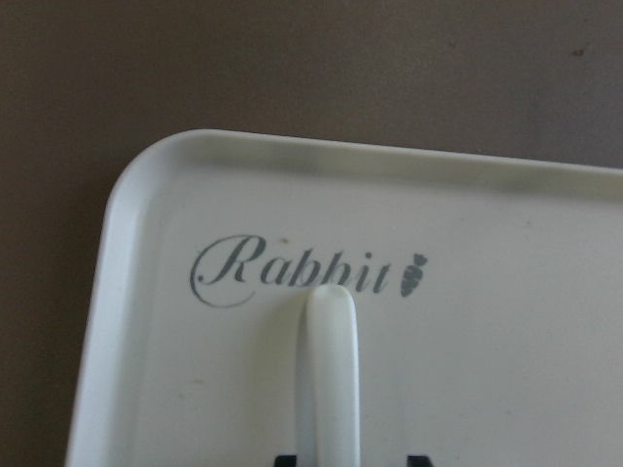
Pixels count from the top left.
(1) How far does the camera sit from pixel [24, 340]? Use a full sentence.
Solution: The distance between the lens and pixel [24, 340] is 6.4 inches.
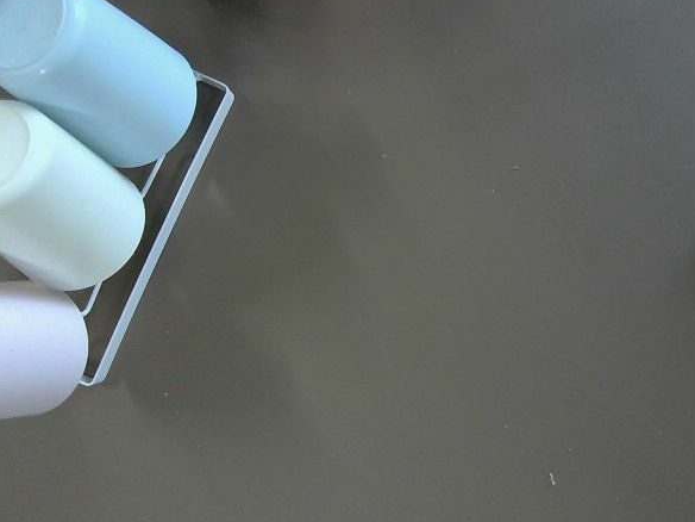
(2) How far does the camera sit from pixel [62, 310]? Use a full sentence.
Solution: The distance between the lens and pixel [62, 310] is 12.7 inches.
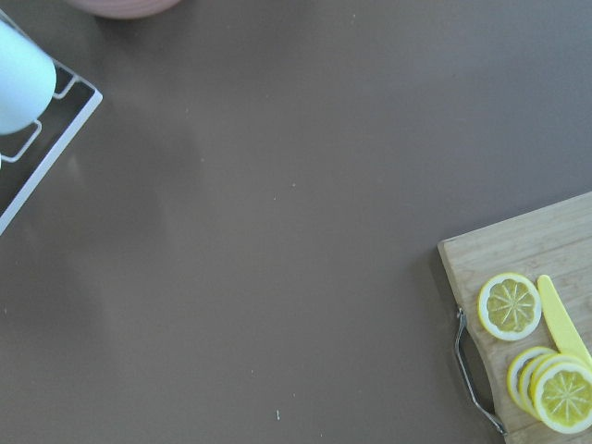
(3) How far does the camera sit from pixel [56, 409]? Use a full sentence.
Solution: The distance between the lens and pixel [56, 409] is 15.0 inches.
